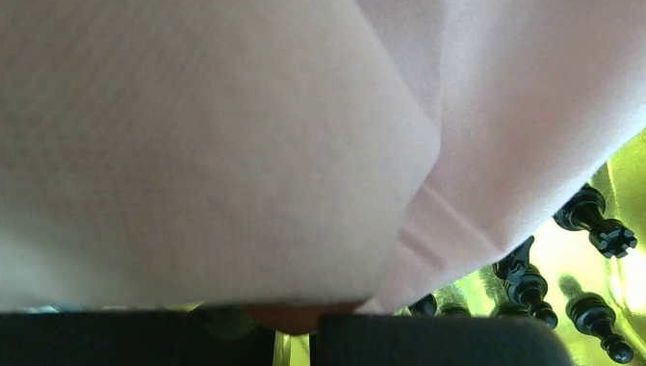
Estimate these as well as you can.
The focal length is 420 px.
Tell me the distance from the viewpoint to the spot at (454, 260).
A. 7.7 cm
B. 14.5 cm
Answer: A. 7.7 cm
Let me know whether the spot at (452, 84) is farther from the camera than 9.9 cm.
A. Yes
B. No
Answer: B. No
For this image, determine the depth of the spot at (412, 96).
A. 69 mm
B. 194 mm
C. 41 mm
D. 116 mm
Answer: A. 69 mm
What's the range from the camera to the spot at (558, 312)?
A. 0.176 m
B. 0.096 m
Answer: A. 0.176 m
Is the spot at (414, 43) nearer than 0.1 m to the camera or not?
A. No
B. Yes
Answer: B. Yes
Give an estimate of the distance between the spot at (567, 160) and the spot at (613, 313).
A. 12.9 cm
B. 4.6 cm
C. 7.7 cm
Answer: A. 12.9 cm
